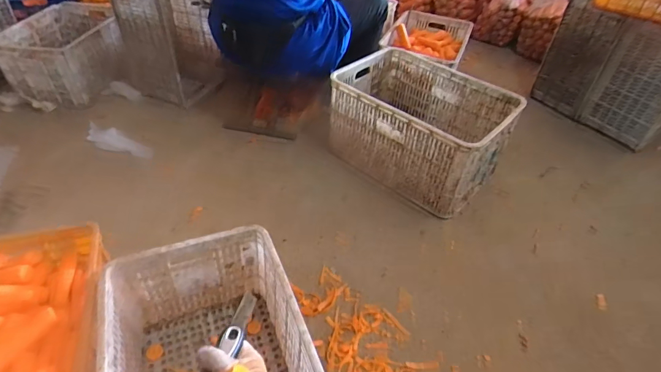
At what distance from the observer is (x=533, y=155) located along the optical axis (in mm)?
1404

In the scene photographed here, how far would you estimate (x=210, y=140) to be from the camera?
1505 mm

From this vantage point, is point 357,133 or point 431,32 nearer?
point 357,133

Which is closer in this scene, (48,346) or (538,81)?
(48,346)

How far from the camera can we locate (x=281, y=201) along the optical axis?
132.2cm

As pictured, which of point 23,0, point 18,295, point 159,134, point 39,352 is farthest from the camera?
point 23,0

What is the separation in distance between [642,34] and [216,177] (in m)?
1.501

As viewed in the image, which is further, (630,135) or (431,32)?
(431,32)

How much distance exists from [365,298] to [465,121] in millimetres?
718

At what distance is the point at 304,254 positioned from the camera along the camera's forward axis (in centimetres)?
118.3

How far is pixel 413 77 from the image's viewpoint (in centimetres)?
147.0

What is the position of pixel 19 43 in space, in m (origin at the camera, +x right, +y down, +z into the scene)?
(-1.233, -0.564, 1.547)

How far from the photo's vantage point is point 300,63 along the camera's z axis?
1376 millimetres

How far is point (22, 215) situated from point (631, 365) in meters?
1.697

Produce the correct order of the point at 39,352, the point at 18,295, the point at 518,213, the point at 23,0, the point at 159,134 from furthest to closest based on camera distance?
the point at 23,0 > the point at 159,134 > the point at 518,213 > the point at 18,295 > the point at 39,352

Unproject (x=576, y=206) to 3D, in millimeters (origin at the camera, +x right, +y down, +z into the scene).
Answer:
(821, 69, 1299)

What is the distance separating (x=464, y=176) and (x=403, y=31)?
0.775m

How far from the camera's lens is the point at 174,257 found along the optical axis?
2.773 feet

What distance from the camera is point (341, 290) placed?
1.092m

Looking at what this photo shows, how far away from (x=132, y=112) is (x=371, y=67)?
3.174ft

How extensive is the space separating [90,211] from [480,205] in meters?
1.257

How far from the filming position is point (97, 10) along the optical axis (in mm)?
1786

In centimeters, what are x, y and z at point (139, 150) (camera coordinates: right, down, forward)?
(-70.7, -13.1, 144.3)
